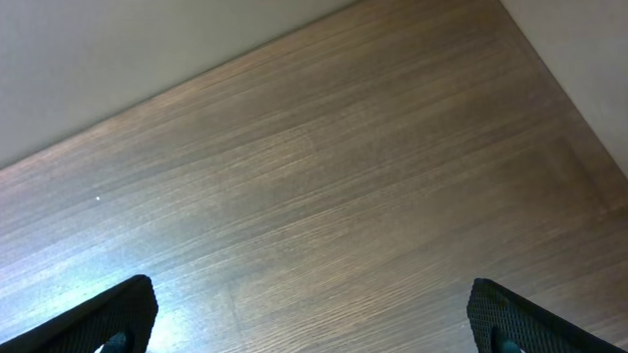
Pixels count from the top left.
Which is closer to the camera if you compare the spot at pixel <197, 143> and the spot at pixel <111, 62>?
spot at pixel <111, 62>
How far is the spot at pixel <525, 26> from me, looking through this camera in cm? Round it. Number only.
41
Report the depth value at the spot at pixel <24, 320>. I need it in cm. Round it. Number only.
41
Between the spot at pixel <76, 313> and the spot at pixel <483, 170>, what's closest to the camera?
spot at pixel <76, 313>
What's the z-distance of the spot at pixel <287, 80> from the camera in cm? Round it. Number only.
44
